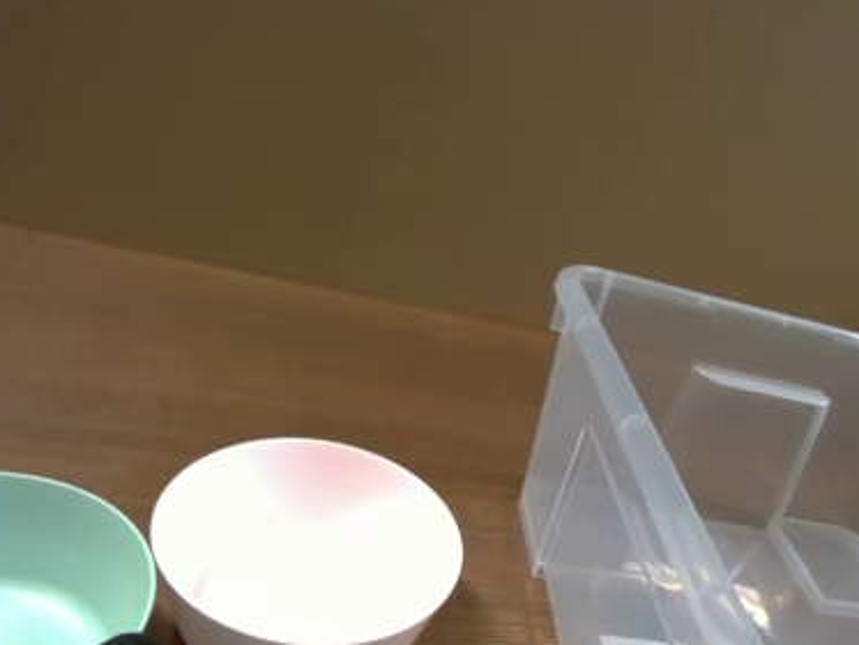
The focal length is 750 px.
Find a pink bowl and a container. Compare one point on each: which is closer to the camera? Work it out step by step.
Pink bowl: pixel (307, 544), depth ≈ 34.3 cm
Container: pixel (804, 496), depth ≈ 48.2 cm
Comparison: 34.3 < 48.2
Answer: pink bowl
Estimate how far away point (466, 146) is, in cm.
55.8
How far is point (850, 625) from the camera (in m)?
0.421
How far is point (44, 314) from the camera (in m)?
0.455
